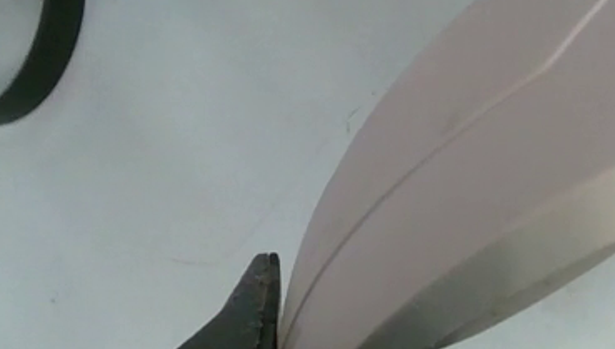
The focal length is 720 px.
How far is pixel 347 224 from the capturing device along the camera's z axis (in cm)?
8.4

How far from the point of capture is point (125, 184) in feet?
1.496

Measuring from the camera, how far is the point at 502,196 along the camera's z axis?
6.5 centimetres

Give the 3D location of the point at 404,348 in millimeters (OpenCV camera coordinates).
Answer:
(10, 18, 72)

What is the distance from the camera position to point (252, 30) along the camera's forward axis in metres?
0.427

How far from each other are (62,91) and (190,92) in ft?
0.324

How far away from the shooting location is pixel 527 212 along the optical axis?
2.47 inches

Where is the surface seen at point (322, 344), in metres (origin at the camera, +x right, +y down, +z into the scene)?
(0.002, 0.019, 0.080)

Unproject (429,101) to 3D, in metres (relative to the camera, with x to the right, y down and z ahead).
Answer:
(0.014, -0.008, 0.081)

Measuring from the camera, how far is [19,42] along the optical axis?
0.495 metres

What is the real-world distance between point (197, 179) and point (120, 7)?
125mm

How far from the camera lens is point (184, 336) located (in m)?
0.435

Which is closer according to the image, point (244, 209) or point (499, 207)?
point (499, 207)

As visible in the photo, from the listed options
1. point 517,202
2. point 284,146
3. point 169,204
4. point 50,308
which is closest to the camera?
point 517,202

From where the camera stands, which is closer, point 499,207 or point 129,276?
point 499,207

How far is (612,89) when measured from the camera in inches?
2.47

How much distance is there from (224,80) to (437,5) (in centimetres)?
13.3

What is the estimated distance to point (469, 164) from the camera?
0.070 m

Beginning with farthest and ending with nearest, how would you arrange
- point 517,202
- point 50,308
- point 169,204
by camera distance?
point 50,308
point 169,204
point 517,202

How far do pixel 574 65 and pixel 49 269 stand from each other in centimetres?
45.9

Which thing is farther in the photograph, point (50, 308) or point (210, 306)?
point (50, 308)

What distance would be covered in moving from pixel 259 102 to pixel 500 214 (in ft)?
1.197

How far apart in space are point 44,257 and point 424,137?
1.463 feet
